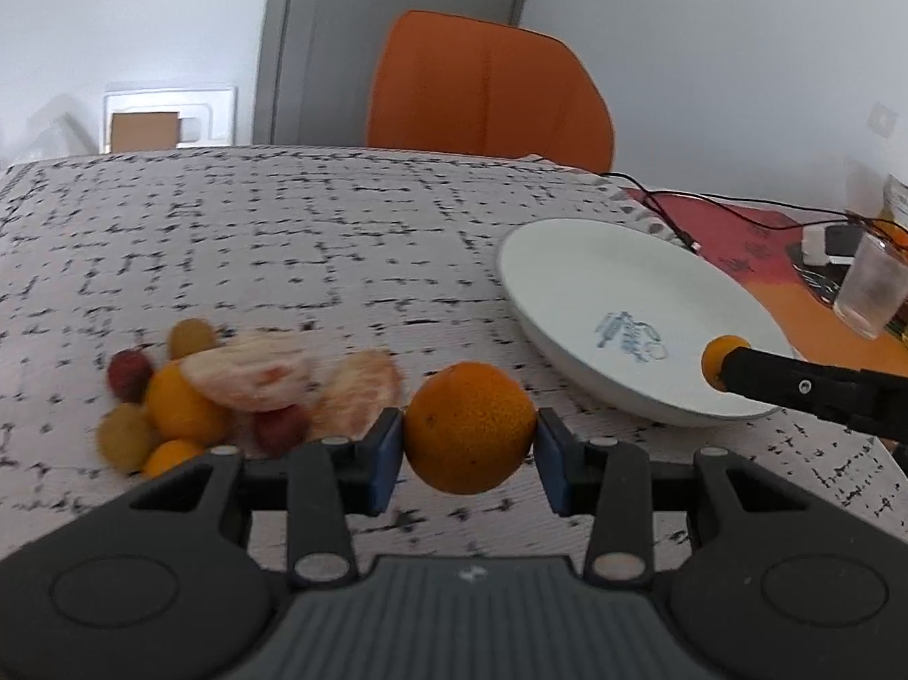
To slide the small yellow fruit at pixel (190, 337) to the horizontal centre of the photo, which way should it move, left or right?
right
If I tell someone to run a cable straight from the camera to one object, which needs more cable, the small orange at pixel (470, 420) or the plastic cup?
the plastic cup
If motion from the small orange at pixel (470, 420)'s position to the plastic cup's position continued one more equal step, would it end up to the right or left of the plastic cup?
right
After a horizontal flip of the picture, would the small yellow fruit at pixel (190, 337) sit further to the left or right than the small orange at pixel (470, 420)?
right
